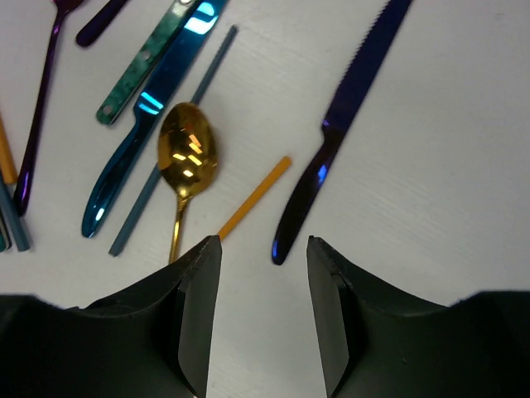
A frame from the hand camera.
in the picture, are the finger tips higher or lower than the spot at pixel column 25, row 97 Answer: lower
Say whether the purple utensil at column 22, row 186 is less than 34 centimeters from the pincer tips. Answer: yes
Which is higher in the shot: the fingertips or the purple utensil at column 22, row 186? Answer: the purple utensil at column 22, row 186
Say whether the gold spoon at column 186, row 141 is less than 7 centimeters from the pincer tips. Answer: no
